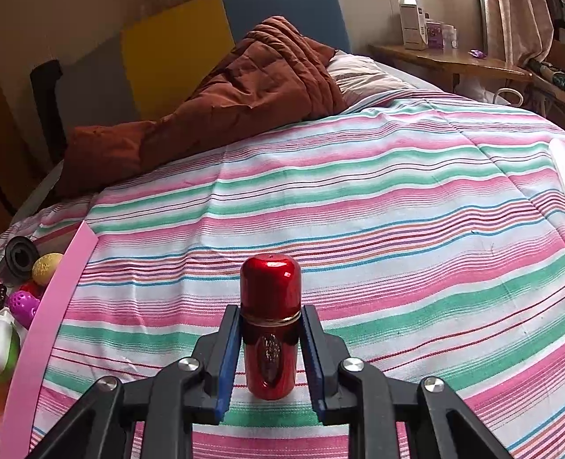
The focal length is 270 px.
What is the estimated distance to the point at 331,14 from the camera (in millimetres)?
683

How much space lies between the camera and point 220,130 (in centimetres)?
35.4

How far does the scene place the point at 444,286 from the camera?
0.503 feet

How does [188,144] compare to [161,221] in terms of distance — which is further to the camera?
[188,144]

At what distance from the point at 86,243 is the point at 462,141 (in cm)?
46.1

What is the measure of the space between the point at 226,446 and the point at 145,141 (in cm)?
38.8

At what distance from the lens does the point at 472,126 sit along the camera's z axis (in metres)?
0.308

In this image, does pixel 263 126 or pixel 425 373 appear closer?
pixel 425 373

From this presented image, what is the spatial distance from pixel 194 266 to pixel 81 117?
1.006 m

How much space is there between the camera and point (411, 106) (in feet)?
1.210

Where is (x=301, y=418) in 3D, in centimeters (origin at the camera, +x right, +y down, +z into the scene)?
(1.1, 9.5, 11.3)

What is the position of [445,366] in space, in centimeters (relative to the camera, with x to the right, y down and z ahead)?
(9.0, 7.3, 11.6)

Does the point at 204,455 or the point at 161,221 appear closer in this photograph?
the point at 204,455

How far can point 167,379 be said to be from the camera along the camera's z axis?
2.62 inches

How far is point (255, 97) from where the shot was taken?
37.8cm

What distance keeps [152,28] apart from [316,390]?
104.1 cm

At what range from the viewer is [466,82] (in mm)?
689

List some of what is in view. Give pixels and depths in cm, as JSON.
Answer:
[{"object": "wooden shelf", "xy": [449, 60], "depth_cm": 60.5}, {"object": "brown quilt", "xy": [231, 99], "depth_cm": 36.5}, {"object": "red metallic capsule-shaped bottle", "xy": [270, 325], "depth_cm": 10.4}]
